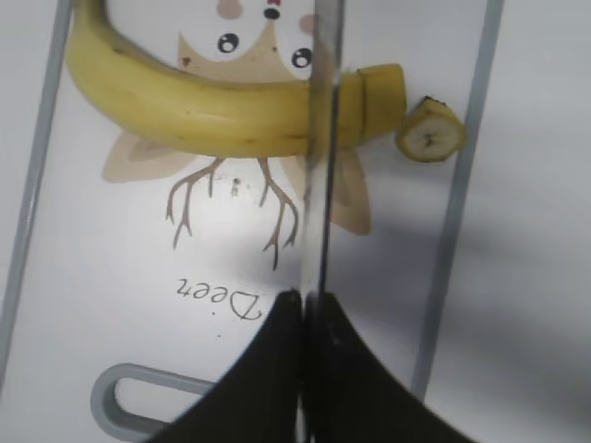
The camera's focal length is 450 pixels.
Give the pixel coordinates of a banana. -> (203,106)
